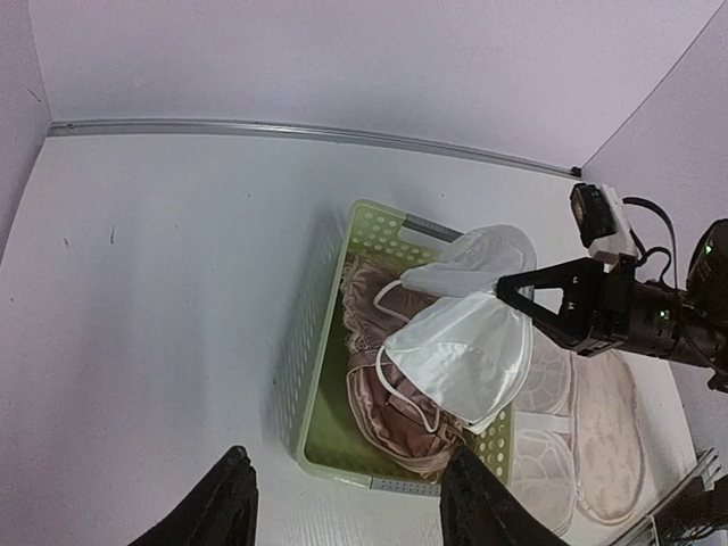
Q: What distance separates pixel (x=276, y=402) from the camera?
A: Depth: 37.3 centimeters.
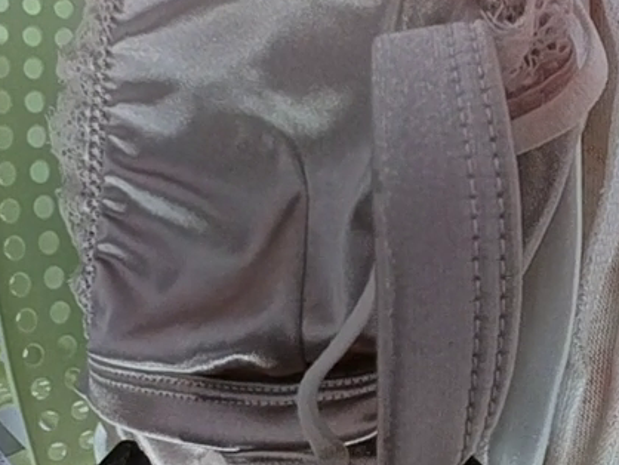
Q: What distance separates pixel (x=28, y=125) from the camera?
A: Depth: 18.3 centimeters.
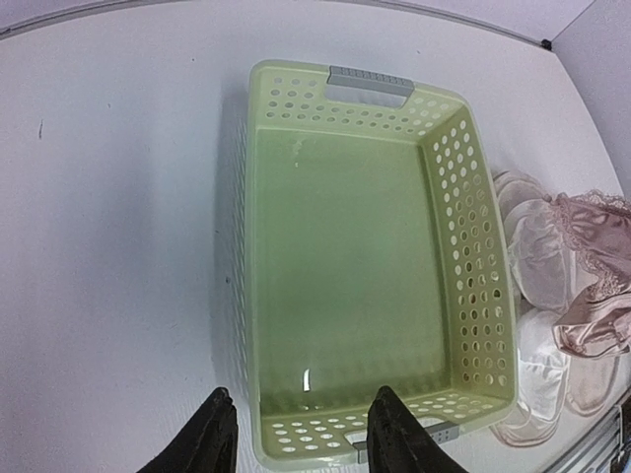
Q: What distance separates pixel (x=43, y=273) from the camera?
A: Depth: 23.4 centimeters.
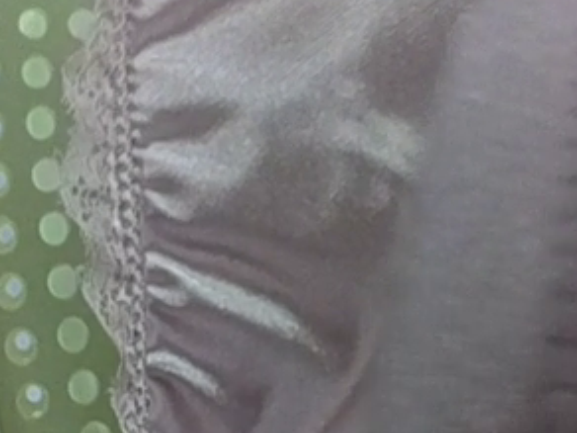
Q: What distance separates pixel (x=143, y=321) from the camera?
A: Depth: 14.2 centimeters.
